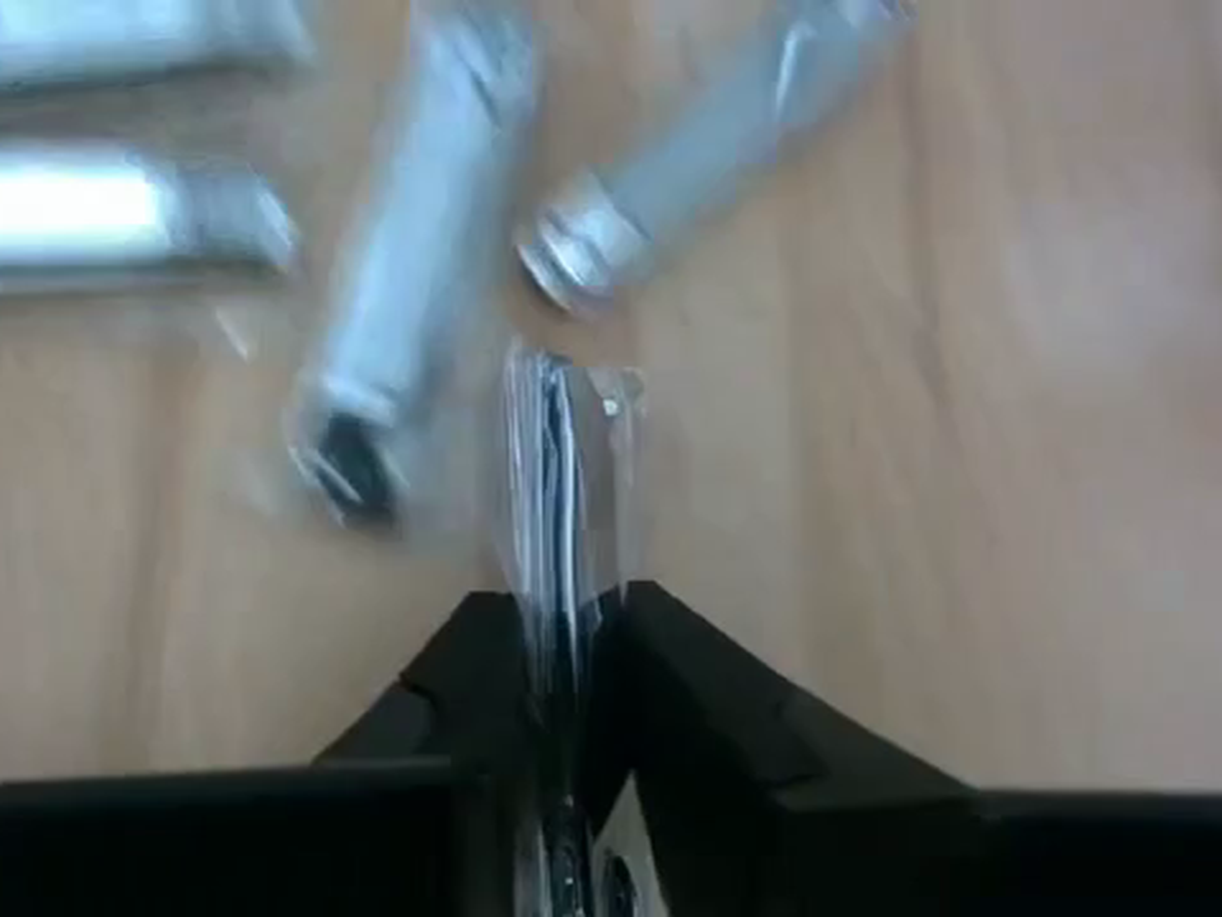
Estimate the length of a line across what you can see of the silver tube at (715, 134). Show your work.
True size ≈ 1.5 cm
Opposite edges: (687, 102), (751, 175)
Size in the image = √((751 - 687)² + (175 - 102)²) = 97 px
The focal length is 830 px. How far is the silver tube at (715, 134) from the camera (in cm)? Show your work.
Depth = focal length × true size / size in the image = 830 × 1.5 / 97 = 12.8 cm
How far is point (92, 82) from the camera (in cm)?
10.9
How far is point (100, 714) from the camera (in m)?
0.09
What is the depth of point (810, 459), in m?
0.12
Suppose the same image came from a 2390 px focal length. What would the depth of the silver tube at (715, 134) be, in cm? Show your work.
Depth = focal length × true size / size in the image = 2390 × 1.5 / 97 = 37.0 cm
